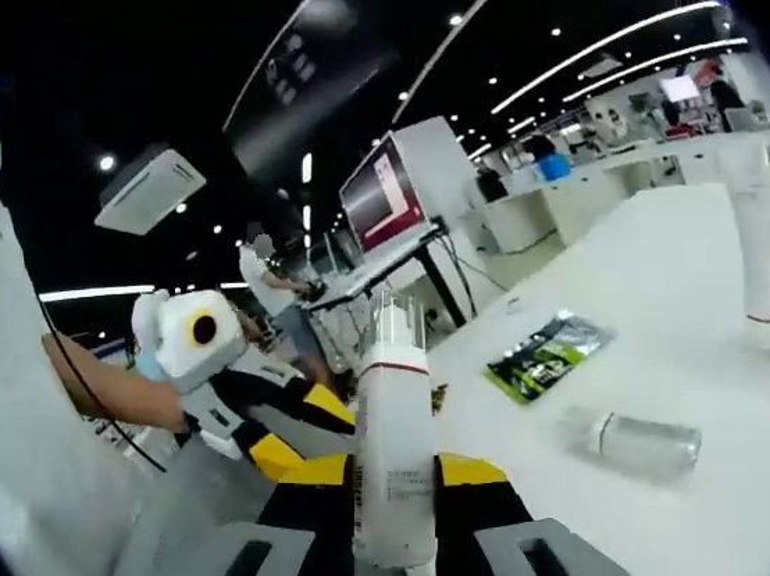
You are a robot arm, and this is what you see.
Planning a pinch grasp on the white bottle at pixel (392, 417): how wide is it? 31 millimetres
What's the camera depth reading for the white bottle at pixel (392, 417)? 110 millimetres
